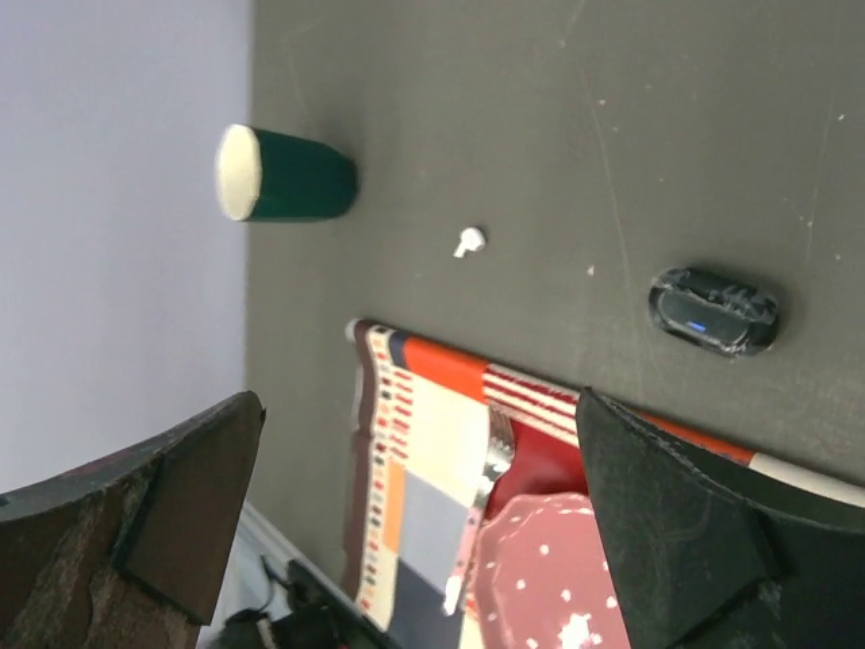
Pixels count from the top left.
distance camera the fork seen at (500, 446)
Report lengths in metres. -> approx. 0.412 m
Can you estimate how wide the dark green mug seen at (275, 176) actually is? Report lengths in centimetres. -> approx. 7.5 cm
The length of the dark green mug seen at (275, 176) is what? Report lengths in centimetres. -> approx. 13.0 cm
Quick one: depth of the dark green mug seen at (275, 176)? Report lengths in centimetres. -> approx. 45.1 cm
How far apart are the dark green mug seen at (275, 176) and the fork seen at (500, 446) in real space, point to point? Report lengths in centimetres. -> approx. 29.3 cm
